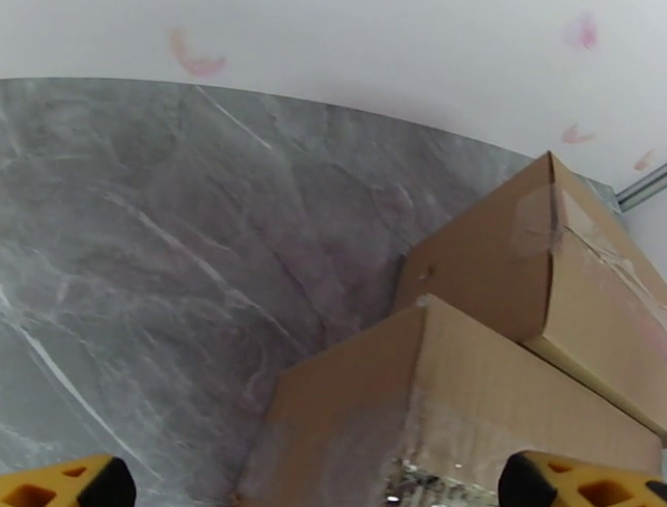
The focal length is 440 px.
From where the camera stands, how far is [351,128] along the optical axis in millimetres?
409

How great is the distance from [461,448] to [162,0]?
1.078 feet

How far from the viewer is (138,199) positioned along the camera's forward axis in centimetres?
28.9

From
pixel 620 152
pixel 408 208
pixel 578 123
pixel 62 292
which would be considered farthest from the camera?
pixel 620 152

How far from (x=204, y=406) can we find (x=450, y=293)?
17.1 centimetres

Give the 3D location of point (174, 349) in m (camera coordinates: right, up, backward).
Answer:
(-0.102, -0.061, -0.263)

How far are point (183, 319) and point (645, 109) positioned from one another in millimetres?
621

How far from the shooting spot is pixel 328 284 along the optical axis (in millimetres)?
333

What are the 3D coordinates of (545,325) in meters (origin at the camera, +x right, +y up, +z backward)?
(0.096, -0.031, -0.178)

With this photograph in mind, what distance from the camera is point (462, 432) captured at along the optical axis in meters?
0.14

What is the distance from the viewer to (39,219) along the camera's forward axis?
0.25 m

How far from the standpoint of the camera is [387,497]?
120 millimetres

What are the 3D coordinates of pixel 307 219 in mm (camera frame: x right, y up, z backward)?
(-21, 27, -347)

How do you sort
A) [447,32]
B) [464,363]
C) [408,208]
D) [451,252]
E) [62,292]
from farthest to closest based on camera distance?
[408,208], [447,32], [451,252], [62,292], [464,363]

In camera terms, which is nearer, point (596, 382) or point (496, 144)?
point (596, 382)

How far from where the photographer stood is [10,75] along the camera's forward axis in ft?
0.87

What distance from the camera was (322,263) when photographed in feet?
1.11

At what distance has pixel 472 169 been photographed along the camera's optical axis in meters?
0.47

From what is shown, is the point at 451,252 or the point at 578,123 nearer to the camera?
the point at 451,252

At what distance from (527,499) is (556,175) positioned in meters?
0.20

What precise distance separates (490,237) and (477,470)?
0.502 feet

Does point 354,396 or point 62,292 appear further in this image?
point 62,292
